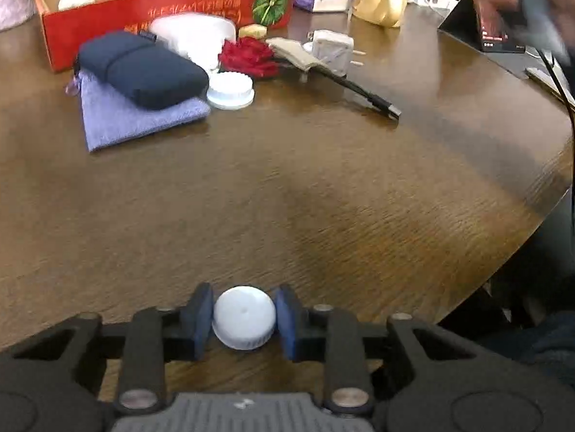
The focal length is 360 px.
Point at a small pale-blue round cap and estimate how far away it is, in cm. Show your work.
Position in the image: (243, 317)
Edge pixels: (241, 351), (247, 285)
Apparent size = sqrt((247 - 241)^2 + (351 - 285)^2) = 66 px
Physical size ≈ 2.6 cm
Distance from the camera = focal length * physical size / apparent size = 360 * 2.6 / 66 = 14.2 cm
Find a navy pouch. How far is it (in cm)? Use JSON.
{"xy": [140, 69], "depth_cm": 27.8}
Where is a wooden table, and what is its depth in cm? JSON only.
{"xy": [248, 195], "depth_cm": 22.2}
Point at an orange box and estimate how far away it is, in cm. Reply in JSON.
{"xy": [162, 10], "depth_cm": 35.5}
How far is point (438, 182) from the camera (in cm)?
24.4
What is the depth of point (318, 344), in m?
0.097
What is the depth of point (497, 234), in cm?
20.9
